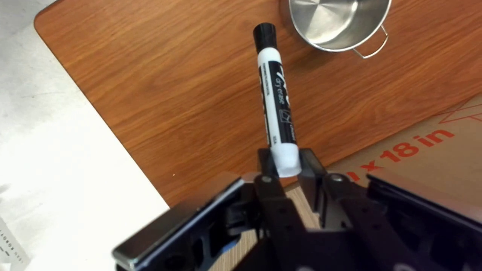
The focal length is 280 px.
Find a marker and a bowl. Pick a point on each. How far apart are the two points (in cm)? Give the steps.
Marker: at (268, 88), depth: about 17.8 cm
Bowl: at (367, 31), depth: about 28.4 cm
Offset in the image plane: about 13.6 cm
Depth offset = 28.4 - 17.8 = 10.6 cm
Straight-line distance = sqrt(offset in the image plane^2 + depth offset^2) = sqrt(13.6^2 + 10.6^2) = 17.2 cm
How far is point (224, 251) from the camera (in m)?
0.116
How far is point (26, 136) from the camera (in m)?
0.960
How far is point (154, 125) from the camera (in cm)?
35.8
